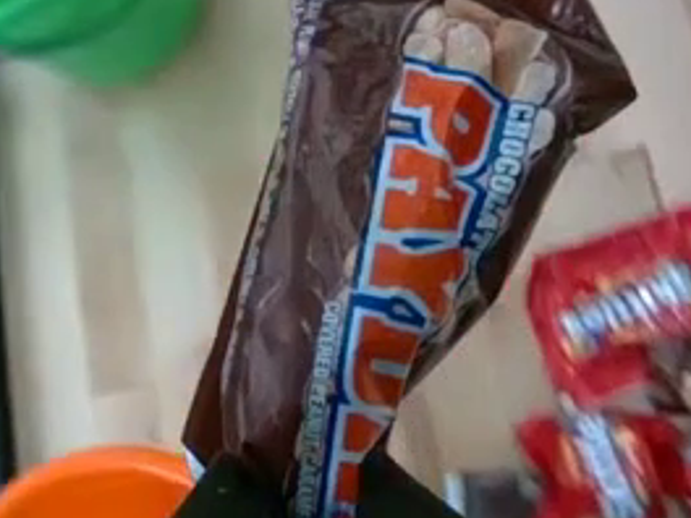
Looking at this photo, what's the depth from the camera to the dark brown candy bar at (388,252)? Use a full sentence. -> Looking through the camera, the dark brown candy bar at (388,252) is about 0.087 meters away.
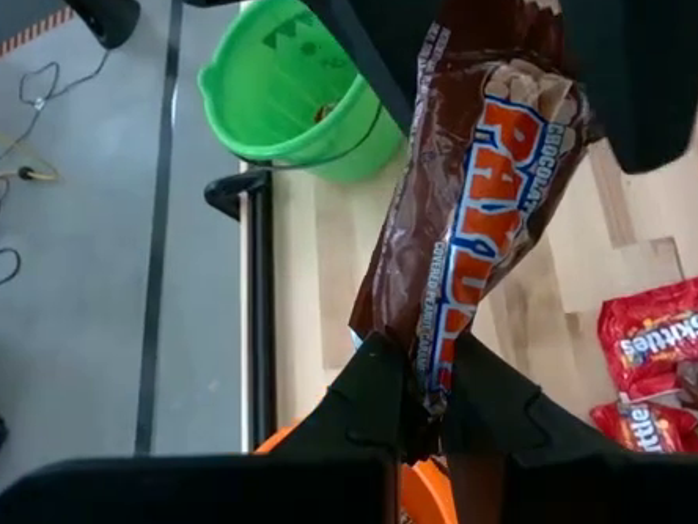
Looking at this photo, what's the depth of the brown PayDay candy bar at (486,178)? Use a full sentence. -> Looking through the camera, the brown PayDay candy bar at (486,178) is about 0.088 meters away.
